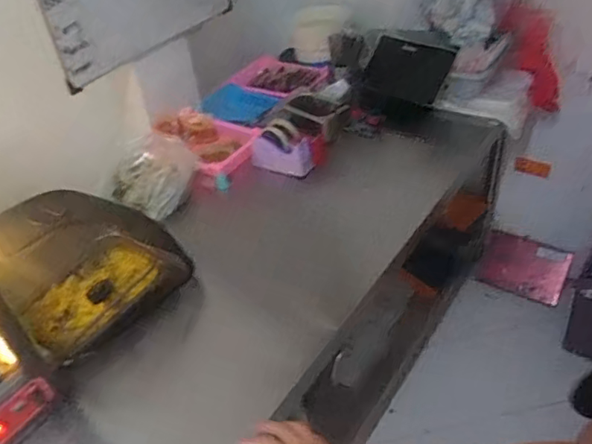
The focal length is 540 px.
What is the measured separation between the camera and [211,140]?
140.3 centimetres

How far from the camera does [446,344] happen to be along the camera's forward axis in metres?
1.577

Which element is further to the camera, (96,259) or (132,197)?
(132,197)

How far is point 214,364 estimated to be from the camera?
1.128m

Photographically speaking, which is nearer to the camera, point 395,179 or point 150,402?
point 150,402

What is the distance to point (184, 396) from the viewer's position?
42.21 inches

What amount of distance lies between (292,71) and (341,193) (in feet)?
1.169

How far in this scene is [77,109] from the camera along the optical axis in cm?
126.4

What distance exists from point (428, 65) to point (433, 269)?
0.636 m

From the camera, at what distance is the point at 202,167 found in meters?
1.289

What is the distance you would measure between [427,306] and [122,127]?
995mm

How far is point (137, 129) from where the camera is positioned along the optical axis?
4.399ft

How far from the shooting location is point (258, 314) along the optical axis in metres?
1.197

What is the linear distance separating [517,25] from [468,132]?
9.82 inches

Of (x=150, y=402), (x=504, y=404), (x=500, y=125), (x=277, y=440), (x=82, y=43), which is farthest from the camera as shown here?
(x=504, y=404)

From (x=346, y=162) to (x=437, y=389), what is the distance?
69.9cm

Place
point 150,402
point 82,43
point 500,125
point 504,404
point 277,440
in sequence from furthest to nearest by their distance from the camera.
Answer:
point 504,404, point 500,125, point 82,43, point 150,402, point 277,440

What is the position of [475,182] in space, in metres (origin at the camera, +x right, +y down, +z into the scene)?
(0.478, -0.104, 1.446)

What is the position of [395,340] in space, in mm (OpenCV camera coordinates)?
(289, 342, 1572)

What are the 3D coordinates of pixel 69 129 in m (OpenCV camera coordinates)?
(-0.545, -0.221, 1.307)

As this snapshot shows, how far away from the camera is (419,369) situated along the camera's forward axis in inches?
60.81

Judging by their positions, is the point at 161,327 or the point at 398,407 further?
the point at 398,407

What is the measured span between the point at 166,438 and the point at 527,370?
1.001 meters
